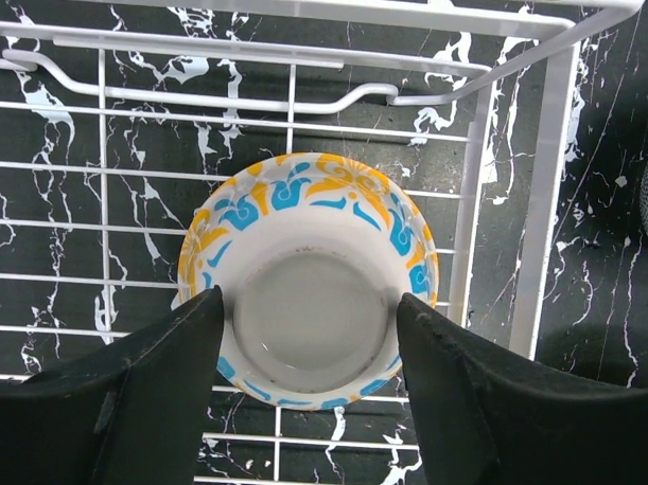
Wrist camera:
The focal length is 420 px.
Distance from camera: which is greater, the point at (x=165, y=324) or the point at (x=54, y=392)?
1. the point at (x=165, y=324) 2. the point at (x=54, y=392)
1. the point at (x=165, y=324)
depth of the point at (x=560, y=428)
1. 20.4 cm 2. 5.0 cm 3. 2.5 cm 4. 10.1 cm
2. 5.0 cm
How far is it from the point at (x=106, y=177) over to the point at (x=165, y=324)?
1. 15.8 cm 2. 32.9 cm
1. 15.8 cm
Find the distance between the point at (x=30, y=336) and the camera.
1. 24.2 cm 2. 89.3 cm 3. 12.6 cm 4. 46.5 cm
1. 24.2 cm
